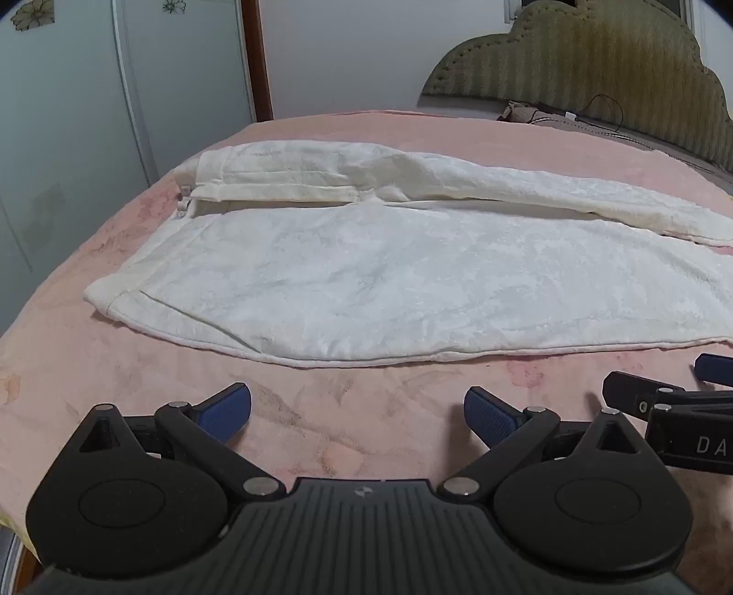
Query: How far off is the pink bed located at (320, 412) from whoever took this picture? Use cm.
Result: 16.9cm
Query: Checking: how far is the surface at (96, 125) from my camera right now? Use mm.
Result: 562mm
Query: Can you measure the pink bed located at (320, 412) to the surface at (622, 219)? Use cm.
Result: 36.6cm
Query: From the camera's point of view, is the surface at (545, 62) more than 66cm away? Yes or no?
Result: yes
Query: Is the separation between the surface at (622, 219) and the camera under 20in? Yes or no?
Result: yes
